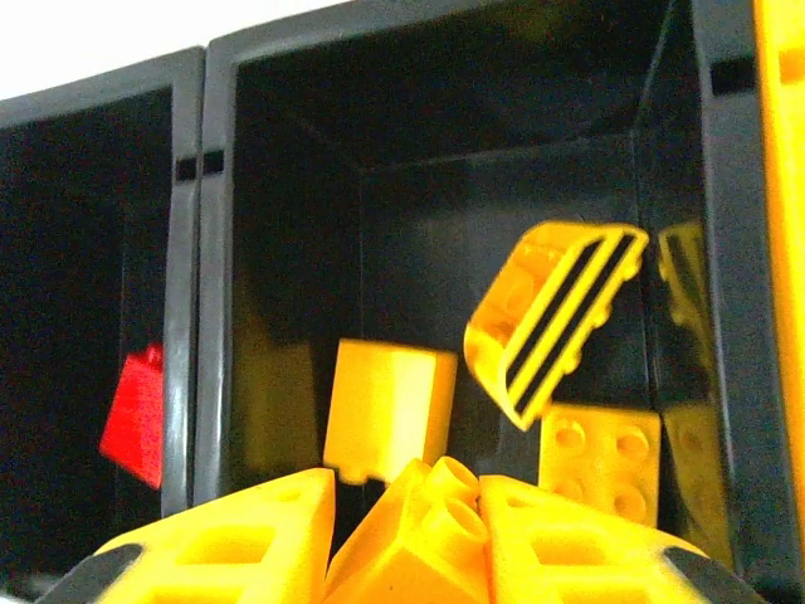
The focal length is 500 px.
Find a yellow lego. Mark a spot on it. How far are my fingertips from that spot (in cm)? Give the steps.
Where the fingertips would meet: pixel (405, 497), depth ≈ 9.3 cm
Yellow lego: pixel (551, 292), depth ≈ 13.3 cm
Forward = object depth − fingertip depth = 13.3 − 9.3 = 4.0 cm
Right of the fingertips ≈ 4.0 cm
Down from the fingertips ≈ -4.0 cm
Total distance = √(forward² + right² + down²) = √(4.0² + 4.0² + (-4.0)²) = 6.9 cm
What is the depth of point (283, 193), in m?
0.14
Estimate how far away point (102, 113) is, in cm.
14.5
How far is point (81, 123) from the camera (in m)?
0.15
